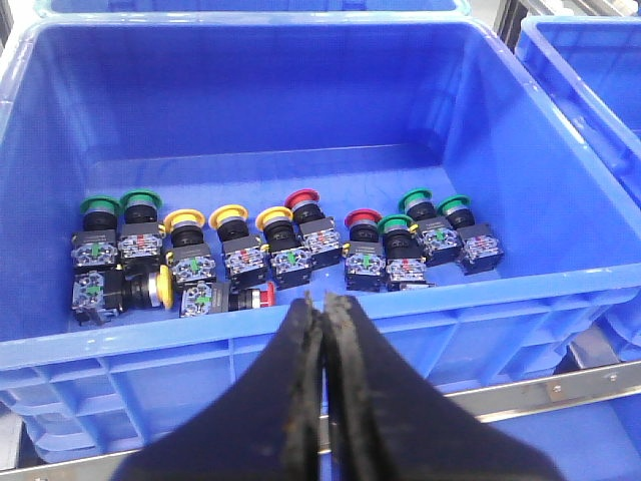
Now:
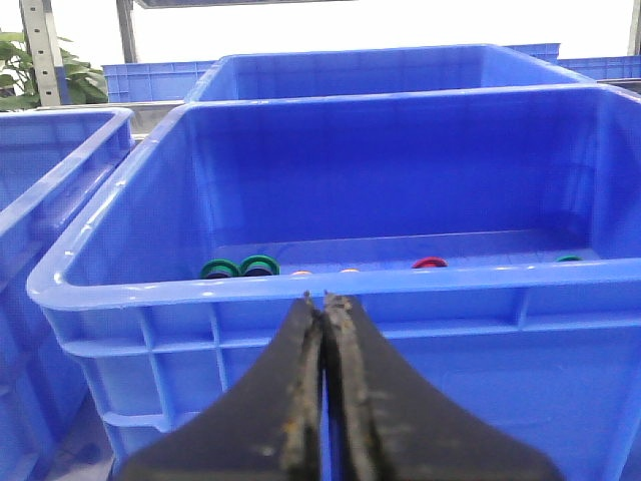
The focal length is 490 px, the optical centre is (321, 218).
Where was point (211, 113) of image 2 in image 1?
[70, 32]
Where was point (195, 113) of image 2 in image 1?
[50, 34]
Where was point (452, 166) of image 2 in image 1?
[330, 91]
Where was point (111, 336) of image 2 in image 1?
[9, 373]
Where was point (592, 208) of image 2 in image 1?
[449, 133]
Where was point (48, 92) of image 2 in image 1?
out of view
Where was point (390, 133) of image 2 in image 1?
[270, 59]
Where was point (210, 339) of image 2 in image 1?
[99, 367]
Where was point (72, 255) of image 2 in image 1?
out of view
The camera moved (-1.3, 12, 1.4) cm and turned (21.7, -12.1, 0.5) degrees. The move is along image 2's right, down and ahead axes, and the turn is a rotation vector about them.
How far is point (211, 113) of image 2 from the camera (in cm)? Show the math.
Same point in image 1: (70, 32)
Lens distortion: small
Corrected for the turn = (70, 32) rotated by (-21.7, 12.1, -0.5) degrees = (201, 234)
Parallax in y = 234 − 113 = 121 px
Pixels from centre = 234 − 218 = 16 px
Depth = (focal length × move down − pixels from centre × move ahead) / parallax = (490 × 12 − 16 × 1.4) / 121 = (5880 − 22.4) / 121 = 5857.6 / 121 = 48.4 cm
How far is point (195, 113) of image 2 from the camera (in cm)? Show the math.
Same point in image 1: (50, 34)
Lens distortion: small
Corrected for the turn = (50, 34) rotated by (-21.7, 12.1, -0.5) degrees = (184, 236)
Parallax in y = 236 − 113 = 123 px
Pixels from centre = 236 − 218 = 18 px
Depth = (focal length × move down − pixels from centre × move ahead) / parallax = (490 × 12 − 18 × 1.4) / 123 = (5880 − 25.2) / 123 = 5854.8 / 123 = 47.6 cm
